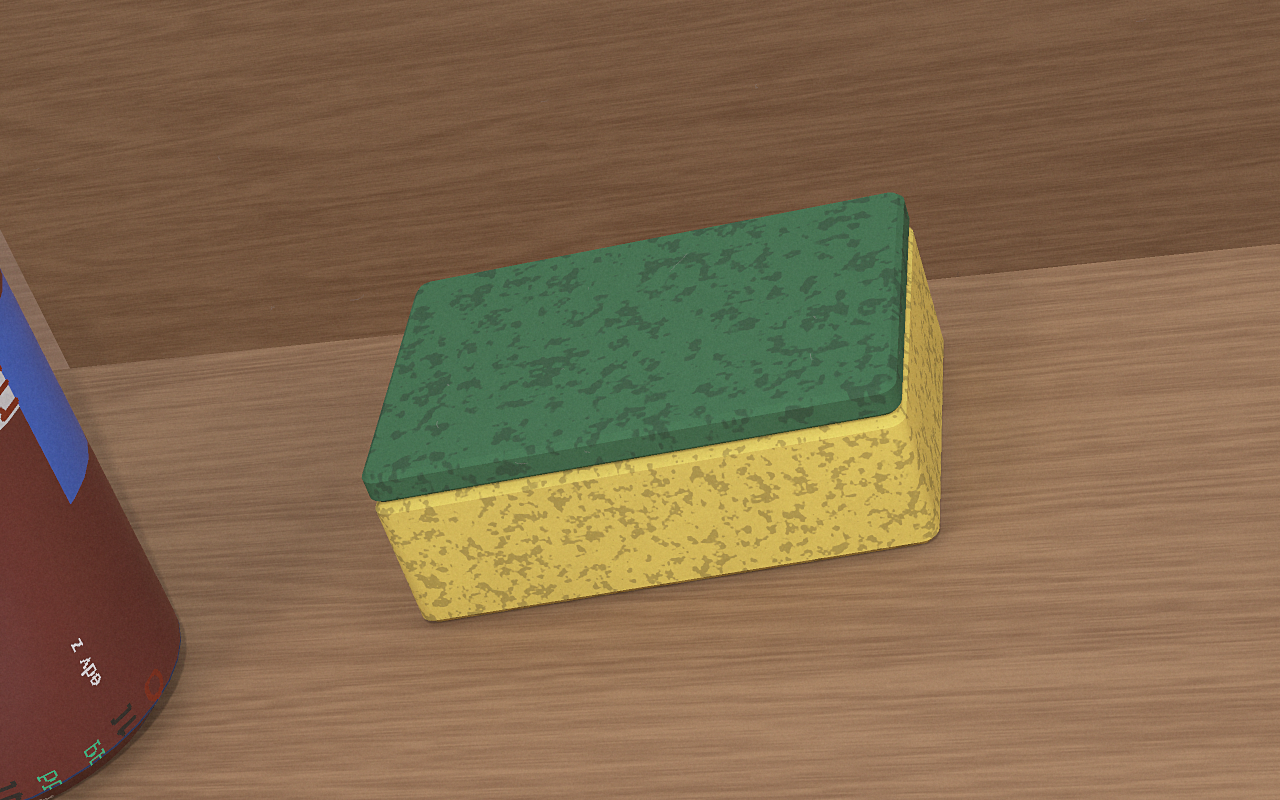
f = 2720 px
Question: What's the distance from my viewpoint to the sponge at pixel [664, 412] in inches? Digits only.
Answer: 17.9

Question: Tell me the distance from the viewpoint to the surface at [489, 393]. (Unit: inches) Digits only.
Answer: 18.7

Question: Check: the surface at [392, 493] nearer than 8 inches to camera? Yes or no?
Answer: no

